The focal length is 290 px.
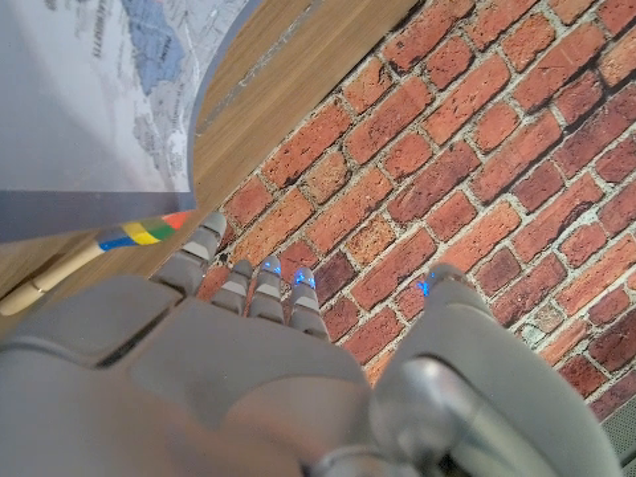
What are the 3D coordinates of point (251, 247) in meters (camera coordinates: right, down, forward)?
(-0.133, 0.016, 0.567)

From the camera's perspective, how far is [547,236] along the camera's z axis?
59.8 cm

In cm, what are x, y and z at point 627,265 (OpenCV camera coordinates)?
(59.5, 5.0, 61.5)

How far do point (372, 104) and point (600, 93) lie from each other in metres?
0.416

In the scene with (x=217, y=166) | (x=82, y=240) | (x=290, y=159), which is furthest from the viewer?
(x=290, y=159)

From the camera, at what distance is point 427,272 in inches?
23.11

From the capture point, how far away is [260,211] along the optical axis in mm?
563

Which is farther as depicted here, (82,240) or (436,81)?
(436,81)

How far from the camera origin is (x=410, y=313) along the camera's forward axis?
1.929 ft

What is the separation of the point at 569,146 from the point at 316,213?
0.484 m

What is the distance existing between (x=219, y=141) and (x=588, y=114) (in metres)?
0.670

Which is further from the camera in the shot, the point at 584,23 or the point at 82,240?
the point at 584,23

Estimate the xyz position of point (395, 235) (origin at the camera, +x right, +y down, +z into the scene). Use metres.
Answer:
(0.146, -0.005, 0.578)

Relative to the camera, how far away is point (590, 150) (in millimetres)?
594

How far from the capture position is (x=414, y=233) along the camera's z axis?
0.580m

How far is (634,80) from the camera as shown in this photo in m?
0.595

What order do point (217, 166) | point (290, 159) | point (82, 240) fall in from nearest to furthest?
point (82, 240), point (217, 166), point (290, 159)

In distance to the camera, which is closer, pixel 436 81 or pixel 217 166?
pixel 217 166

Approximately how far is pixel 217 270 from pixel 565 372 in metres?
0.726

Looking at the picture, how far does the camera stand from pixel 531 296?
603 mm

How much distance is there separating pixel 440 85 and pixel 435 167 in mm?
138

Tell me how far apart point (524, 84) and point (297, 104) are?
429mm

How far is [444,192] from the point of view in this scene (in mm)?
579
